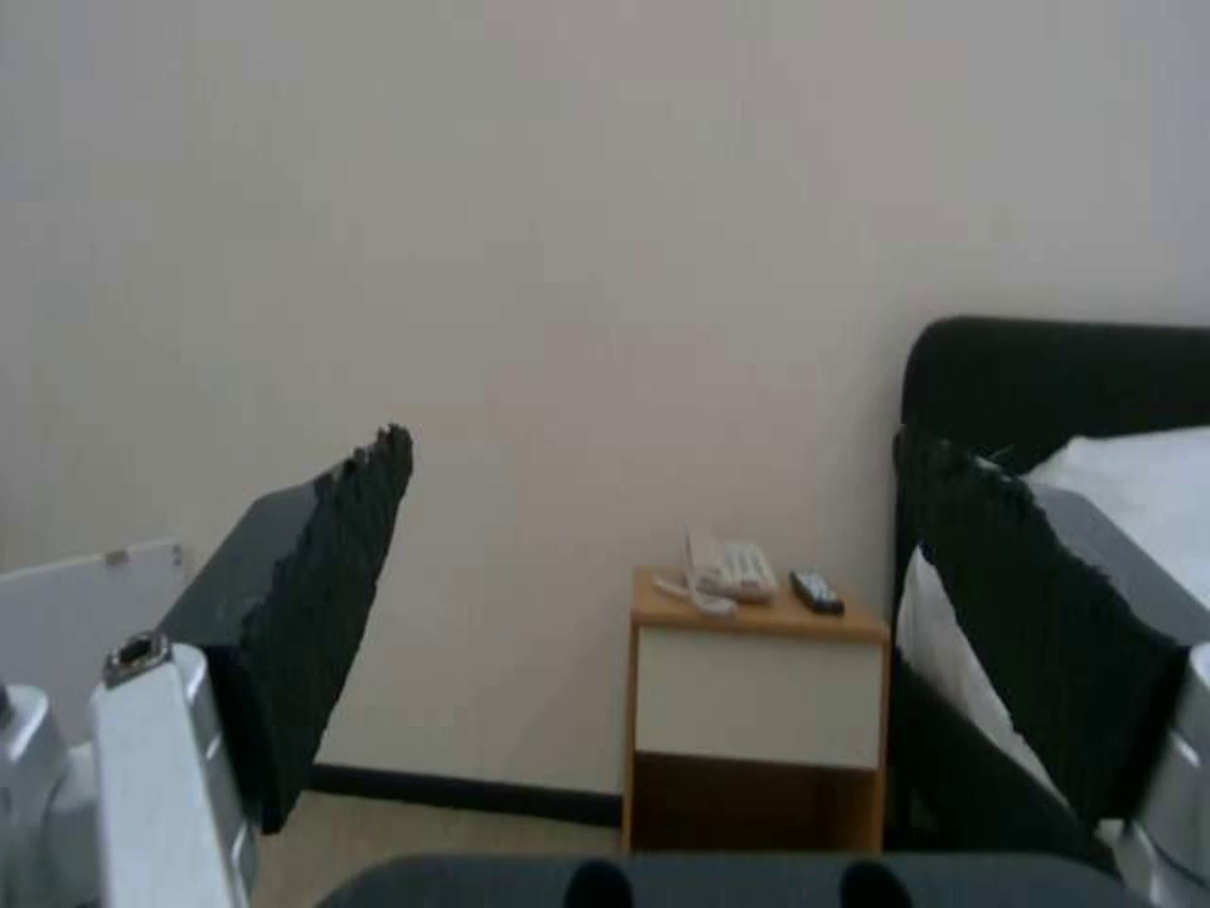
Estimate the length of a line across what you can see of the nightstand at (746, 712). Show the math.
Actual size ≈ 38.2 cm
Endpoints: (628, 708), (885, 717)
Size in the image = √((885 − 628)² + (717 − 708)²) = 257 px
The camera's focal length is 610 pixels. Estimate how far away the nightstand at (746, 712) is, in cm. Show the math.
Distance = focal length × actual size / size in the image = 610 × 38.2 / 257 = 90.7 cm
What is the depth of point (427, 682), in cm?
131.4
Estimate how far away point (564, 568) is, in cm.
128.7
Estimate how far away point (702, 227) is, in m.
1.247
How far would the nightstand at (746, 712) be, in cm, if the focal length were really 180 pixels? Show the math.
Distance = focal length × actual size / size in the image = 180 × 38.2 / 257 = 26.8 cm
